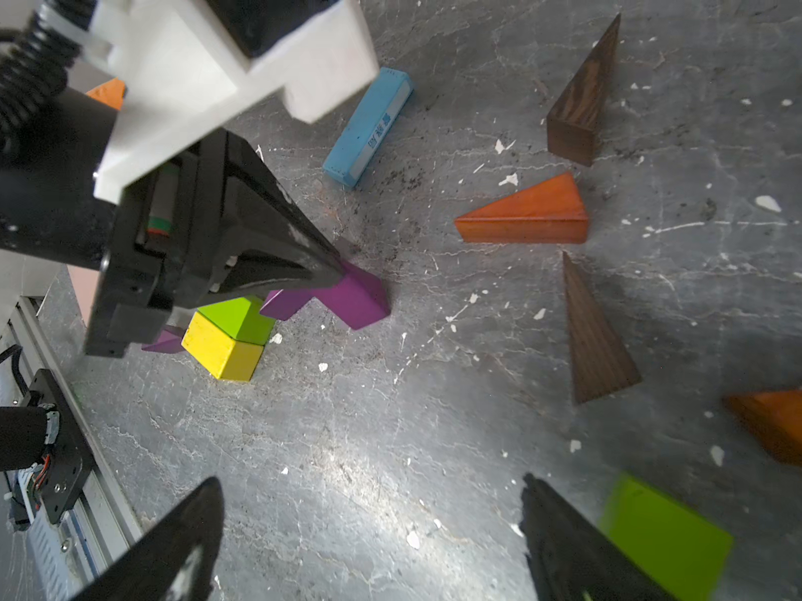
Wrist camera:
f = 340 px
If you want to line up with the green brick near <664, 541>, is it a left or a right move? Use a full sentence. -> To center on the green brick near <664, 541>, the arm must translate right.
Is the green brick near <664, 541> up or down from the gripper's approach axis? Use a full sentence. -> For pointing at the green brick near <664, 541>, the required vertical shift in the gripper's frame is down.
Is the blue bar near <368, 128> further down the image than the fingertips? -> No.
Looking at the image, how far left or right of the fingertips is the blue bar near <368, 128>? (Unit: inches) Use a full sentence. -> Lining my fingers up with the blue bar near <368, 128> takes a sideways move of 0.4 inches to the left.
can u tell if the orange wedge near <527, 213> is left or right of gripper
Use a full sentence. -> With respect to the fingers, the orange wedge near <527, 213> is located on the right.
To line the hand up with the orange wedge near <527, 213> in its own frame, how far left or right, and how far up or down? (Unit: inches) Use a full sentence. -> The alignment correction needed for the orange wedge near <527, 213> in gripper coordinates is 2.8 inches to the right and 1.9 inches up.
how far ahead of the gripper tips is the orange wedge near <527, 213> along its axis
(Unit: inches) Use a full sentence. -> In the gripper's forward direction, the gap from the tips to the orange wedge near <527, 213> measures 4.2 inches.
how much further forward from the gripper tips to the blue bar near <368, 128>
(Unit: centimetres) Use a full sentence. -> The gripper's remaining advance to be level with the blue bar near <368, 128> is 21.9 centimetres.
